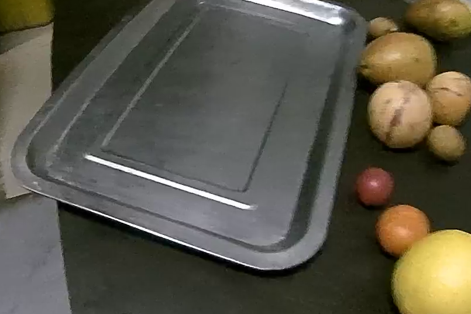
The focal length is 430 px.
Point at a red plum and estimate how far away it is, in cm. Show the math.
Pixel: (374, 185)
Opposite edges: (368, 206), (379, 168)
Size in pixels = sqrt((379 - 368)**2 + (206 - 168)**2) = 40 px
Real size ~ 2.6 cm
Depth = focal length * real size / size in pixels = 430 * 2.6 / 40 = 27.9 cm
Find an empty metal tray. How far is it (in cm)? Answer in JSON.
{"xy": [135, 166], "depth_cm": 26.9}
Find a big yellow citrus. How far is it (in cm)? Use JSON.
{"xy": [445, 278], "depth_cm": 20.4}
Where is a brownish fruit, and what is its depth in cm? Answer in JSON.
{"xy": [440, 16], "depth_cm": 39.7}
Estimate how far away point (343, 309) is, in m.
0.24
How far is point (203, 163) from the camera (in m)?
0.28
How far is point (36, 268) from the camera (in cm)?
97.0
